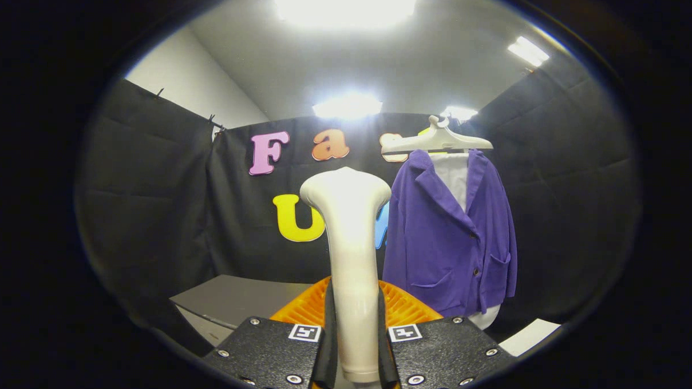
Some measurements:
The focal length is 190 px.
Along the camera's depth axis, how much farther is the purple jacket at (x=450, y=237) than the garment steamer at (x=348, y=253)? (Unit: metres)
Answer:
0.295
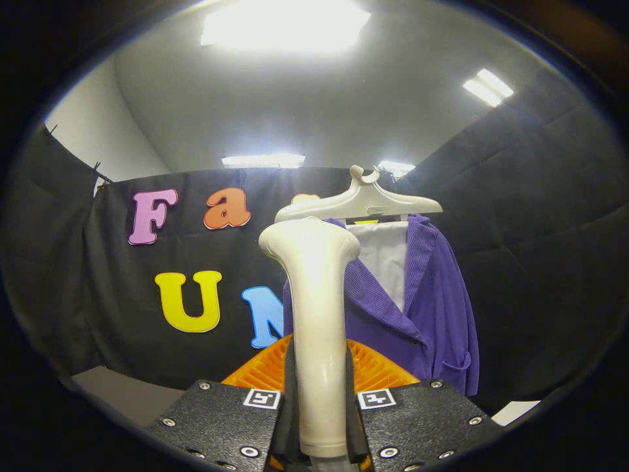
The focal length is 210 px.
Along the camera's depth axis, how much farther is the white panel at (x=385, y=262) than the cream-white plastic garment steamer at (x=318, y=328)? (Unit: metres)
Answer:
0.269
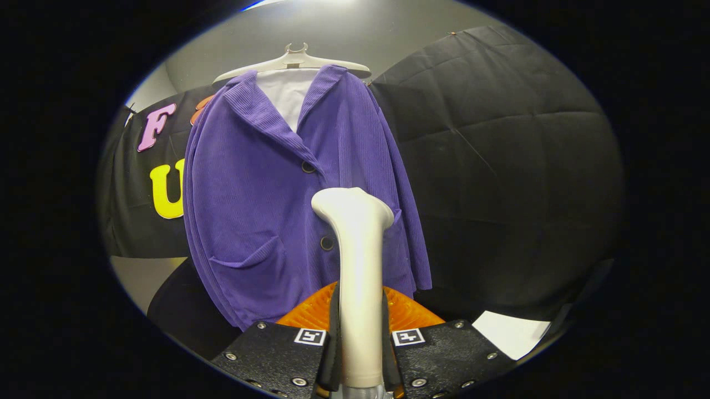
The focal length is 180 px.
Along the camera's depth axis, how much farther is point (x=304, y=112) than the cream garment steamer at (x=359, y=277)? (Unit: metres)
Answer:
0.123
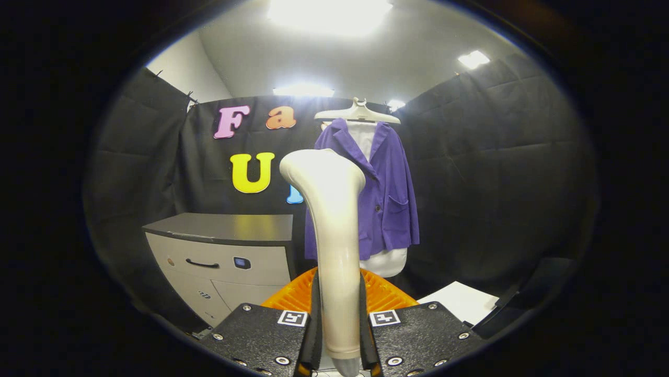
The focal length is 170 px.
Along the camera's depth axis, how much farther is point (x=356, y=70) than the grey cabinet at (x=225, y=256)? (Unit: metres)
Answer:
1.634
